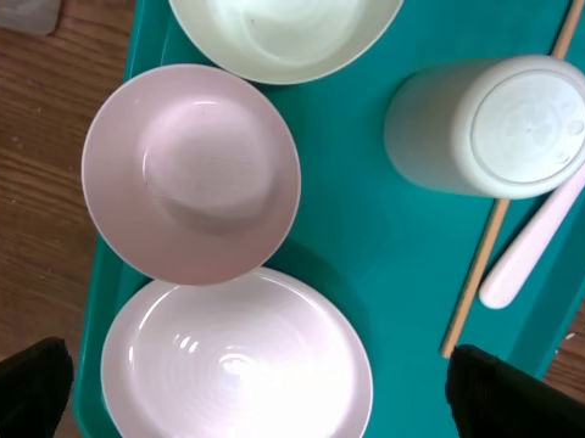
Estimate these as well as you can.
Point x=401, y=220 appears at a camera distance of 10.1 inches.
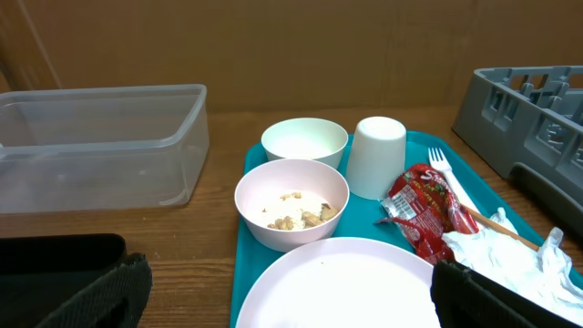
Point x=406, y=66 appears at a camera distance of 22.5 inches.
